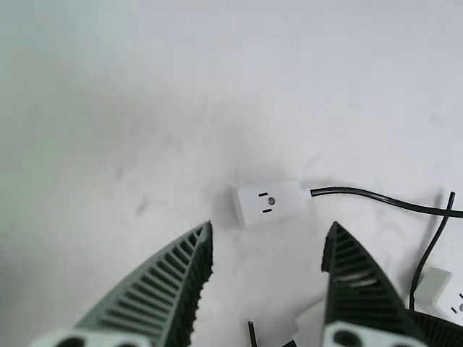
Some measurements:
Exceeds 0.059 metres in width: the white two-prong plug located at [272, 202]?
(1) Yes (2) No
2

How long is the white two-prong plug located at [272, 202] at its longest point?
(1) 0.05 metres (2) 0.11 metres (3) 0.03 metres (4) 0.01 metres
1

